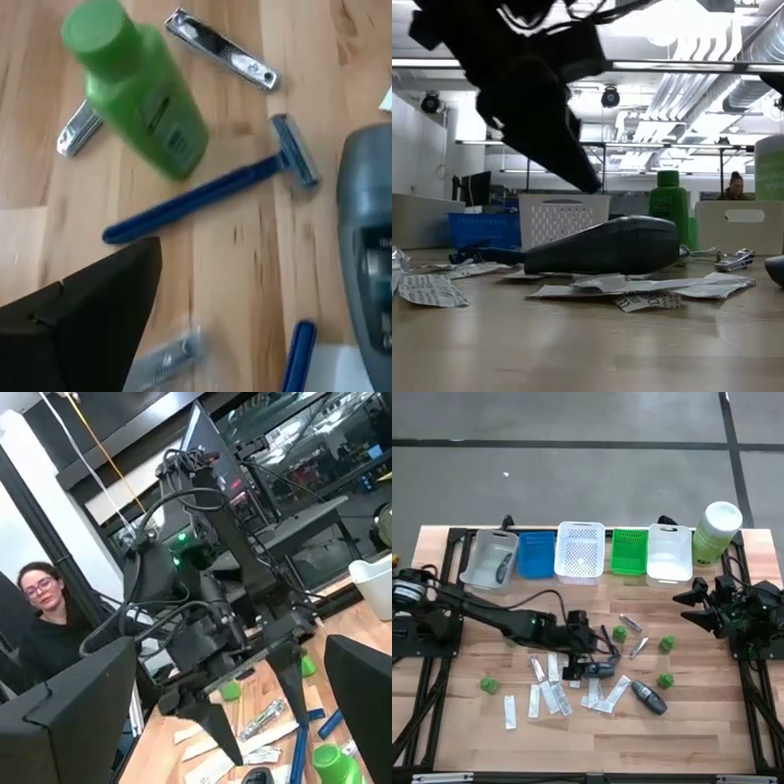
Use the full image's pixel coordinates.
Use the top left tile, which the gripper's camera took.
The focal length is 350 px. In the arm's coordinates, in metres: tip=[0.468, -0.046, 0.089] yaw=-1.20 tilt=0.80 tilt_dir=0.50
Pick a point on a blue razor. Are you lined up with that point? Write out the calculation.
Blue razor: at (214, 191)
Going straight down, the gripper lands at: (290, 298)
Error right in the image: about -0.036 m
Error up in the image: about 0.054 m
Image right, in the arm's axes = (cos(yaw), sin(yaw)) = (cos(-1.20), sin(-1.20)) = (0.362, -0.932)
Image up, in the arm's axes = (-sin(yaw), cos(yaw)) = (0.932, 0.362)
Move = error right * image right + error up * image up = -0.036 * (0.362, -0.932) + 0.054 * (0.932, 0.362) = (0.037, 0.053) m
Target = tip + move = (0.468, -0.046) + (0.037, 0.053) = (0.505, 0.007) m
Length of the move = sqrt(0.037^2 + 0.053^2) = 0.065 m
Lined up (within 0.02 m)? 0.065 >= 0.02, so no
